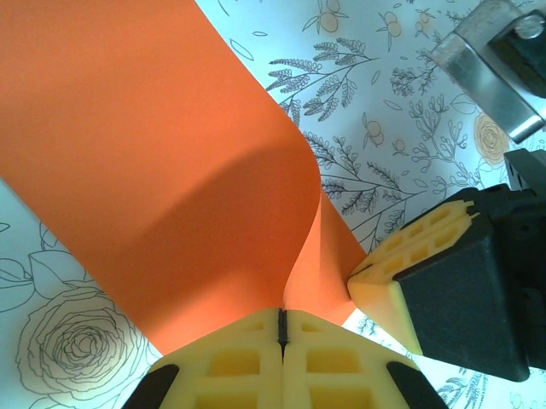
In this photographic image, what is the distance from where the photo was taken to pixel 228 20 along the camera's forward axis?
147mm

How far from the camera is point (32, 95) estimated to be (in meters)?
0.112

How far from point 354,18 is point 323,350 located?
0.580 feet

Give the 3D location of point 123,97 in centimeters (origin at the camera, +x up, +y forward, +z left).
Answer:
(4.1, 12.5, 5.8)

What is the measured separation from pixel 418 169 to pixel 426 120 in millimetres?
32

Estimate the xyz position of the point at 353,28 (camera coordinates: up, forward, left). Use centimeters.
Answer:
(9.6, 18.0, -4.2)

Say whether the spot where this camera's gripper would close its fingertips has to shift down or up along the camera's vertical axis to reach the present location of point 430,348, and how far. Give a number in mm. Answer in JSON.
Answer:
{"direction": "down", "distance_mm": 21}

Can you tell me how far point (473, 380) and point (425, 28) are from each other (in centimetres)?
21.9

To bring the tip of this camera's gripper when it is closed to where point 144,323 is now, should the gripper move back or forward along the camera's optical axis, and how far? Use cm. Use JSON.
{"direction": "forward", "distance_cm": 2.8}

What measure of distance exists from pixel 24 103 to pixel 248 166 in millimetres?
83

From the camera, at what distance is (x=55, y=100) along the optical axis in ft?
0.377

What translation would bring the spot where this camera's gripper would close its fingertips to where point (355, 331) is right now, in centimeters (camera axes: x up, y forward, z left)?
(-2.8, 7.0, -3.7)

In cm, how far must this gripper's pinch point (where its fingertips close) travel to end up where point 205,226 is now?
5.7

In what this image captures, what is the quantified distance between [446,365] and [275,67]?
0.618ft

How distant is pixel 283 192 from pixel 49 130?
92mm

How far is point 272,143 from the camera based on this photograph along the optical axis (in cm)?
15.2

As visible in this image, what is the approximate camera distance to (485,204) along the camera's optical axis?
0.125m

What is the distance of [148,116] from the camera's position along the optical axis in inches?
5.05

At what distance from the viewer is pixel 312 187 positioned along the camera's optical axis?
0.521 feet

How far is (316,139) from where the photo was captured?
0.534 ft

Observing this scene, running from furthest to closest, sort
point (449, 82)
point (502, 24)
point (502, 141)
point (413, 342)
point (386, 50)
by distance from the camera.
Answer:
point (502, 141), point (449, 82), point (386, 50), point (413, 342), point (502, 24)

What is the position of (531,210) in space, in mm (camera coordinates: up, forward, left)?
(-2, 105, -82)

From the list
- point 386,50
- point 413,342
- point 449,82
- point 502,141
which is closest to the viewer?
point 413,342

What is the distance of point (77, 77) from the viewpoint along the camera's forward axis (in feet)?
0.389

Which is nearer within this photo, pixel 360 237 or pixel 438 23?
pixel 360 237

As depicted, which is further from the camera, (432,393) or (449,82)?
(449,82)
